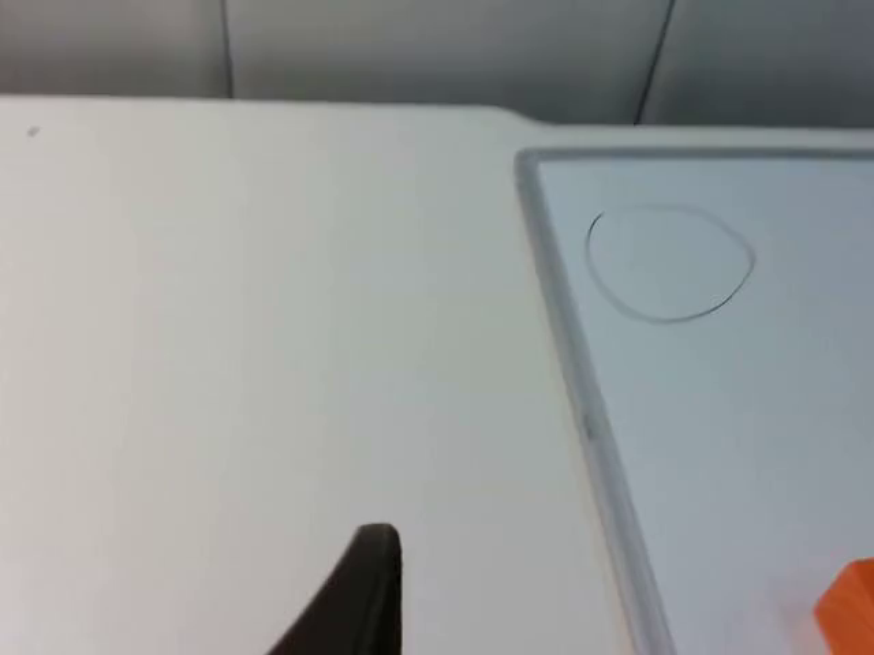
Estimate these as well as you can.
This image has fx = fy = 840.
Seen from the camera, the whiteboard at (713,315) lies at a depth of 587 millimeters.
